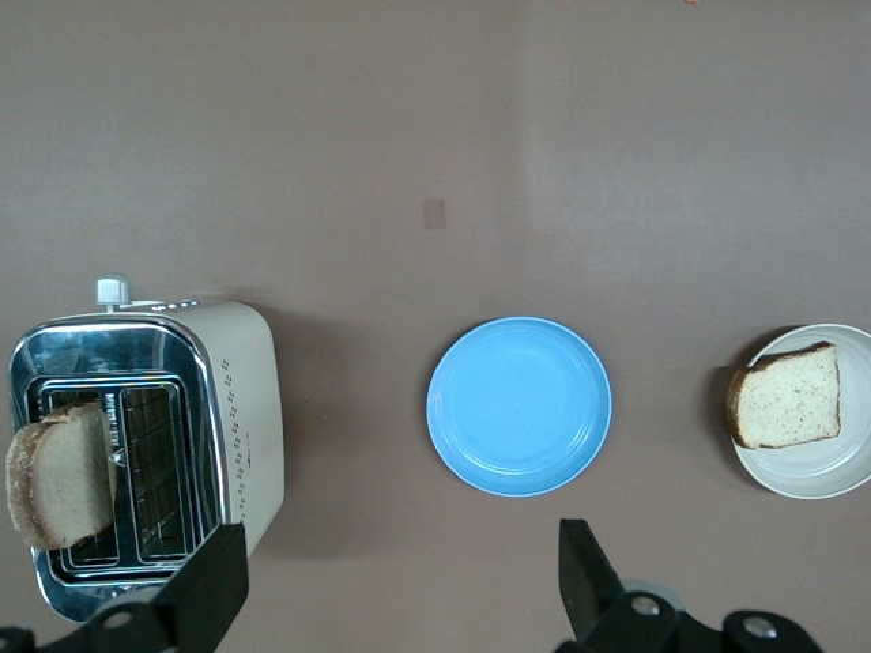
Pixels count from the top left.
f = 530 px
Laterally, the blue plate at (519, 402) lies away from the gripper tips by 9.6 centimeters to the right.
With respect to the fingers, the toaster is located on the left.
Measured along the approach axis, the fingertips are short of the toaster by 22.7 centimeters.
The forward offset of the blue plate from the gripper's fingertips along the gripper's axis is 41.1 centimeters.
